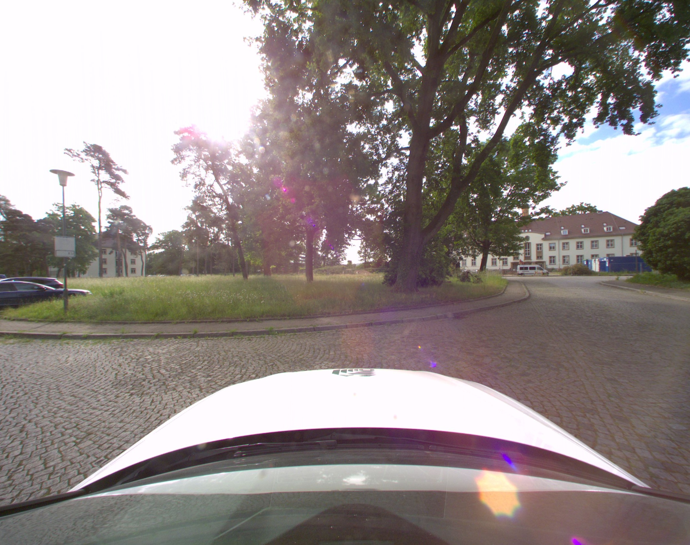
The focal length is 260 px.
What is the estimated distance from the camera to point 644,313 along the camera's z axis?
27.0ft

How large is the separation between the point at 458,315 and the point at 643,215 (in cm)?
2131

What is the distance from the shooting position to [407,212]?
13333mm

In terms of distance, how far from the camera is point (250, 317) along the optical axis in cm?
856

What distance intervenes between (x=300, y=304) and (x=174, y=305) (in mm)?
4608

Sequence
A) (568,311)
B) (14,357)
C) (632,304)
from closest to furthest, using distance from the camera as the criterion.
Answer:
(14,357)
(568,311)
(632,304)

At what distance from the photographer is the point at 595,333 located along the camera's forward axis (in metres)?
5.98

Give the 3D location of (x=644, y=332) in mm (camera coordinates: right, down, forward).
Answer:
(6814, 1404, 5970)

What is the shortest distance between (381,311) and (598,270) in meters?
57.3

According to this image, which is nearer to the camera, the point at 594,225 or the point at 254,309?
the point at 254,309

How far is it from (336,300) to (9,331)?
10275 millimetres

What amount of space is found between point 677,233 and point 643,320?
16443 mm

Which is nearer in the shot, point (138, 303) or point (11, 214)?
point (138, 303)

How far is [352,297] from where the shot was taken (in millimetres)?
11563

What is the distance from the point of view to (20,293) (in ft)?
38.3

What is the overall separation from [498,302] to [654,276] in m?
20.8

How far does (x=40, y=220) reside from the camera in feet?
160

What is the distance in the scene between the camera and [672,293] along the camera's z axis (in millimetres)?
14280

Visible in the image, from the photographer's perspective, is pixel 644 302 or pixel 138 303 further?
pixel 644 302

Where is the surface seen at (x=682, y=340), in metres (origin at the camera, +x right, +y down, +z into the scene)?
(6.70, 1.39, 5.20)

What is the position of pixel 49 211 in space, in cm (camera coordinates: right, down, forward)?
(-6928, -1344, 5950)

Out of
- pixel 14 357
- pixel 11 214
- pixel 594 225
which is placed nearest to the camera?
pixel 14 357

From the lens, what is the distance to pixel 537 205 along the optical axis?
34.5 metres
